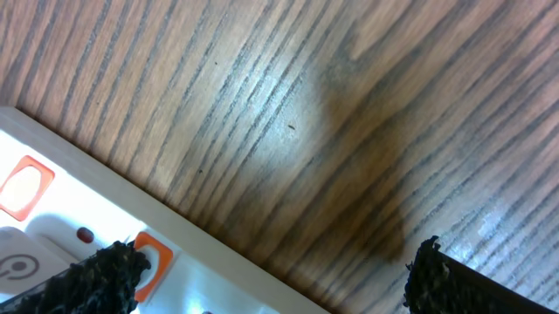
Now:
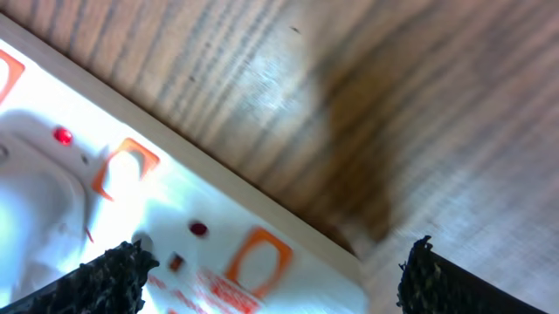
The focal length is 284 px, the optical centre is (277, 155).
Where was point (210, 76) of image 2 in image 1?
[216, 168]
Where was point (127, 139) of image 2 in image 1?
[141, 234]
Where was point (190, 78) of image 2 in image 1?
[199, 170]
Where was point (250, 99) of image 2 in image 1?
[254, 187]
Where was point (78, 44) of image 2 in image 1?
[100, 142]
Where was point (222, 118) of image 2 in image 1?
[229, 205]
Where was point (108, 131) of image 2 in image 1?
[126, 228]
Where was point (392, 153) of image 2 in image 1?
[392, 234]
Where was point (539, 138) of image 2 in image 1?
[534, 217]
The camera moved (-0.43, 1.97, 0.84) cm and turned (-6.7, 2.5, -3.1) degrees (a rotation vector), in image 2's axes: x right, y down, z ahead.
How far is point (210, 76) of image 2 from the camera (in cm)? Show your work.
In image 1: (216, 168)
Lens distortion: small
Corrected for the turn = (216, 168) rotated by (6.7, -2.5, 3.1) degrees = (203, 131)
Disparity in y = 131 − 76 = 55 px
Pixels from centre = 131 − 155 = -24 px
Depth = (focal length × move down − pixels from centre × move ahead) / disparity = (284 × 1.97 − (-24) × 0.84) / 55 = (559.48 − (-20.16)) / 55 = 579.64 / 55 = 10.5 cm
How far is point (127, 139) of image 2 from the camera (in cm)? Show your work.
In image 1: (141, 234)
Lens distortion: small
Corrected for the turn = (141, 234) rotated by (6.7, -2.5, 3.1) degrees = (126, 193)
Disparity in y = 193 − 139 = 54 px
Pixels from centre = 193 − 155 = 38 px
Depth = (focal length × move down − pixels from centre × move ahead) / disparity = (284 × 1.97 − 38 × 0.84) / 54 = (559.48 − 31.92) / 54 = 527.56 / 54 = 9.8 cm
